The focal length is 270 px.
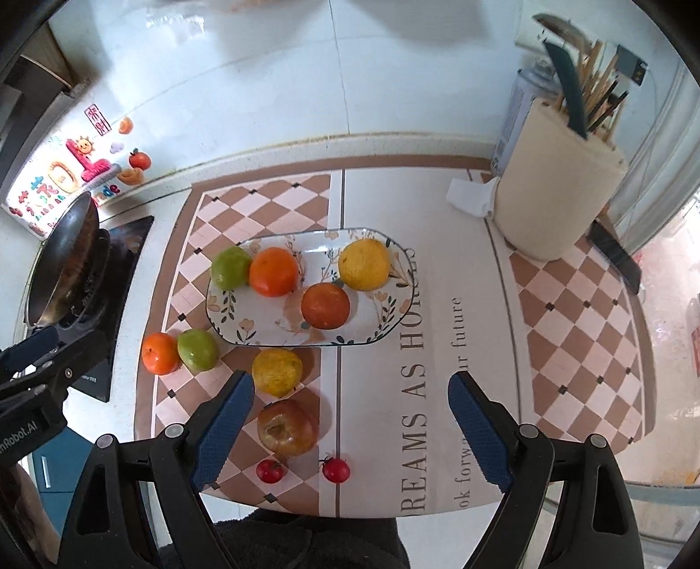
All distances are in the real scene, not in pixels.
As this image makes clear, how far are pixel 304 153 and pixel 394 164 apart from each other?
16.6 centimetres

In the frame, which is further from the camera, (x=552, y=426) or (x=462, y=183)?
(x=462, y=183)

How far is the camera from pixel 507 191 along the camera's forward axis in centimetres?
33.1

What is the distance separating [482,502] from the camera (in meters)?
0.22

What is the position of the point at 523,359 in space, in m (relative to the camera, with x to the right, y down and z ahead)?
(0.225, 0.094, 0.295)

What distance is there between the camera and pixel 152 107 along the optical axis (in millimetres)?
317

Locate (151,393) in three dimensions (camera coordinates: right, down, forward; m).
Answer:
(-0.312, 0.165, 0.321)

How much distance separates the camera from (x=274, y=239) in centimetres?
37.9

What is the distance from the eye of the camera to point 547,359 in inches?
11.39

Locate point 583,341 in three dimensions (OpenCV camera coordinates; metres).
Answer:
(0.345, 0.078, 0.289)

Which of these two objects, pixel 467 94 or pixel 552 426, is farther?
pixel 467 94

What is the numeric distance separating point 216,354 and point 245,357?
0.04 meters

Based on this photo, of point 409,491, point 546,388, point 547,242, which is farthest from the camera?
point 547,242

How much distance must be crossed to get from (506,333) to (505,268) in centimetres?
9.8

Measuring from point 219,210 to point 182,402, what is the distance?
340 mm

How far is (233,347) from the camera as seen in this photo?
0.34 meters

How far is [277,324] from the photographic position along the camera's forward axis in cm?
34.1

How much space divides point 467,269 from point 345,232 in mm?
176

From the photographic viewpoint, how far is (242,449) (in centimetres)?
28.2

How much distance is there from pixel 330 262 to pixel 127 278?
422 mm

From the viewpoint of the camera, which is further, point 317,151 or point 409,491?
point 317,151

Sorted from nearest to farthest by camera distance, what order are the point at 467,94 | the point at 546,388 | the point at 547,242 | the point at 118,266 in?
the point at 546,388, the point at 547,242, the point at 467,94, the point at 118,266

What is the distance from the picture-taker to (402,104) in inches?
14.95
